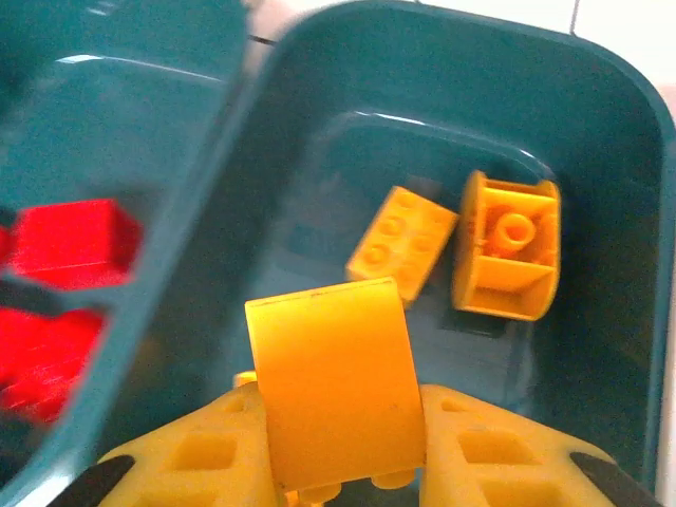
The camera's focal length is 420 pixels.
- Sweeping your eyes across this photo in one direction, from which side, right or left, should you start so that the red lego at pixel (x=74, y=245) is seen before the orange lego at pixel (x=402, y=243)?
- Left
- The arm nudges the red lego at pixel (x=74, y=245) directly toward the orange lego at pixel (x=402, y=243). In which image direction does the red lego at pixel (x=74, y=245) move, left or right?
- Right
